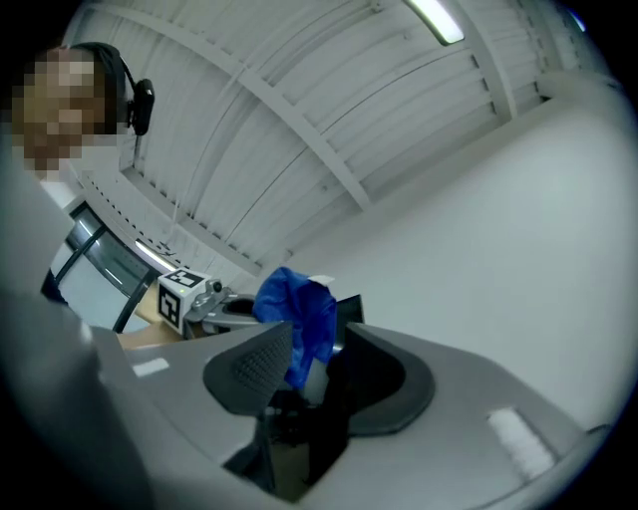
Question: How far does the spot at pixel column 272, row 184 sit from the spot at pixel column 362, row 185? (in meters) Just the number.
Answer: 0.83

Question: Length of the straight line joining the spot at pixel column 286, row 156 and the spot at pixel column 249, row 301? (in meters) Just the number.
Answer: 1.26

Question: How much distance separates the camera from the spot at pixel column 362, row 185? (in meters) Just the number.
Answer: 1.27

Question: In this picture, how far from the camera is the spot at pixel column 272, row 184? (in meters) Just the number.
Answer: 1.31

